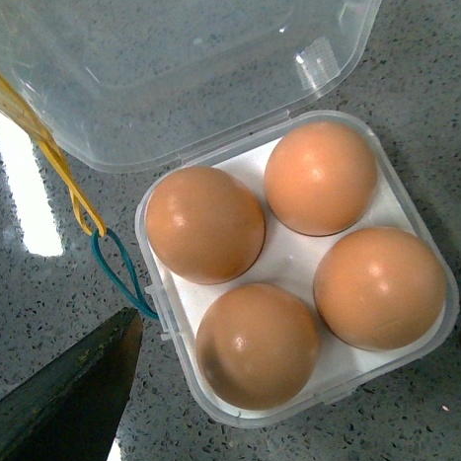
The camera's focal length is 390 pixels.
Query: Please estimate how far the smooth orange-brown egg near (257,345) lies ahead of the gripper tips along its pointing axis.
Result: 0.9cm
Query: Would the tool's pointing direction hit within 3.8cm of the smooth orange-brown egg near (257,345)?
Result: Yep
